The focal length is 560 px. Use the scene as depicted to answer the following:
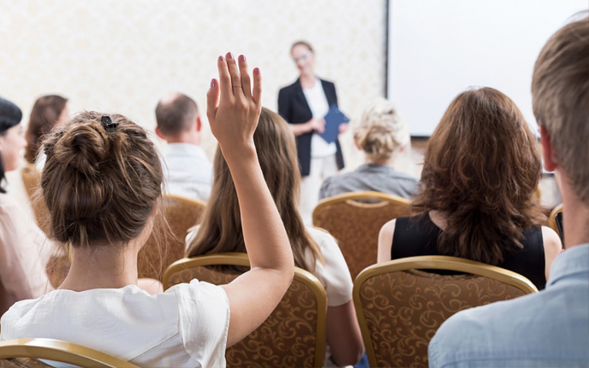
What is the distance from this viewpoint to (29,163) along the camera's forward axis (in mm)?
3787

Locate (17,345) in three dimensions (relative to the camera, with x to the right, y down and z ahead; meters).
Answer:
(-0.41, 0.24, 0.82)

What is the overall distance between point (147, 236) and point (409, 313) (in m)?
0.64

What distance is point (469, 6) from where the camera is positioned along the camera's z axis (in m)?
5.25

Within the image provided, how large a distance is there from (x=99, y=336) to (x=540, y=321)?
627 mm

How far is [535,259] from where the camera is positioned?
59.1 inches

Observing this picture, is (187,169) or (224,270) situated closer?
(224,270)

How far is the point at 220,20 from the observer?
5.63 m

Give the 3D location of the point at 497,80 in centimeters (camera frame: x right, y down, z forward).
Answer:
(191, -97, 527)

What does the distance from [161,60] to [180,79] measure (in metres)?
0.28

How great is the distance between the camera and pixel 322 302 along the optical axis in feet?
4.48

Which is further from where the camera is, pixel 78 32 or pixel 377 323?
pixel 78 32

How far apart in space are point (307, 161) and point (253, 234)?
418 cm

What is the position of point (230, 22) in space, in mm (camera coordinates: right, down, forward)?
(-643, -1624, 5629)

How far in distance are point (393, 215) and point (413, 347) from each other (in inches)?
39.6

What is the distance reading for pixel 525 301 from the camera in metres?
0.65

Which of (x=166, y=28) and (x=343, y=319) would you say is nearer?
(x=343, y=319)

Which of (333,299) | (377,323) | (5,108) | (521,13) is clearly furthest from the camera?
(521,13)

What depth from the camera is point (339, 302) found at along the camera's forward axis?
1656 millimetres

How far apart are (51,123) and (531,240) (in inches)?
118

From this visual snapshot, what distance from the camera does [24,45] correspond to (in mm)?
5652

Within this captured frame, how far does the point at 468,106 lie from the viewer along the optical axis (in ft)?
5.22

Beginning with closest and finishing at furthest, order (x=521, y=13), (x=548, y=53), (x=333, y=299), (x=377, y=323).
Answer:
(x=548, y=53)
(x=377, y=323)
(x=333, y=299)
(x=521, y=13)
